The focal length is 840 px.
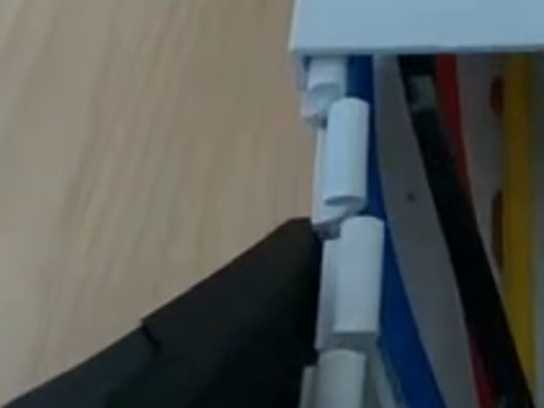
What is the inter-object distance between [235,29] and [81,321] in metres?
0.059

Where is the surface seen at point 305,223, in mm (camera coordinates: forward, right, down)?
(105, 4, 2)

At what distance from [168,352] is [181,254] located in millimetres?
69

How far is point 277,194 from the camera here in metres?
0.143

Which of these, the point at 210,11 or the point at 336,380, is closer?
the point at 336,380

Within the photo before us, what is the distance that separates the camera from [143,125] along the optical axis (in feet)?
0.513

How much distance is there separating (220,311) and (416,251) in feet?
0.179

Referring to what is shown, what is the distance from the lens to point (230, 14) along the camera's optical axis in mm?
163

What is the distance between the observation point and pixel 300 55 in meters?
0.098

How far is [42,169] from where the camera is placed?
0.157 meters

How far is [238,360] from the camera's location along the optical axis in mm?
76

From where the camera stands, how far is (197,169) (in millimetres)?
149

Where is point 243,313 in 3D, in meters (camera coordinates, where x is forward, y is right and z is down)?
(0.080, -0.002, 0.010)

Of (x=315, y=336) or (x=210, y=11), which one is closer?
(x=315, y=336)

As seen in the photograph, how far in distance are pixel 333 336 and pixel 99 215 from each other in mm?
72

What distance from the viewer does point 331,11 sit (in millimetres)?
96

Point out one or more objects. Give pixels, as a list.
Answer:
- cables (501, 336)
